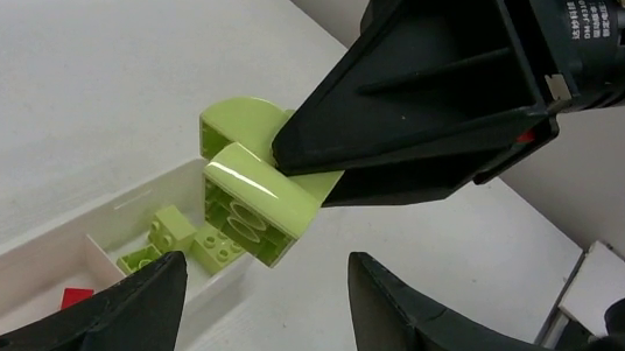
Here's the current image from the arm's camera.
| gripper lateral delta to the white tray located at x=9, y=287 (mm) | left by 177 |
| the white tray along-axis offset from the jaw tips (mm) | 67 |
